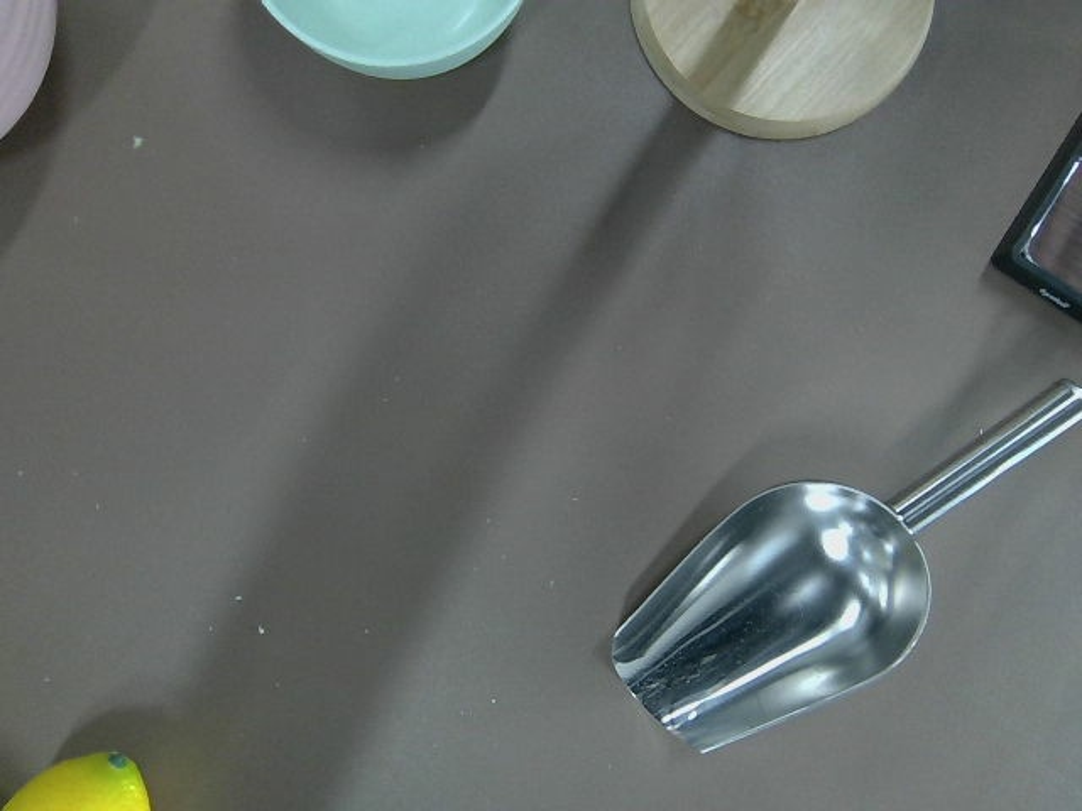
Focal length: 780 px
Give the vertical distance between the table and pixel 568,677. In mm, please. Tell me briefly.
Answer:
Pixel 568,677 is 0 mm above the table.
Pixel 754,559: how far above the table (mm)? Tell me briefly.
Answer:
Pixel 754,559 is 20 mm above the table.
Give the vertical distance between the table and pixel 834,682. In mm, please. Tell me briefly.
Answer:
Relative to the table, the height of pixel 834,682 is 22 mm.
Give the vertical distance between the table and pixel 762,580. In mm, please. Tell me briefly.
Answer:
Pixel 762,580 is 19 mm above the table.
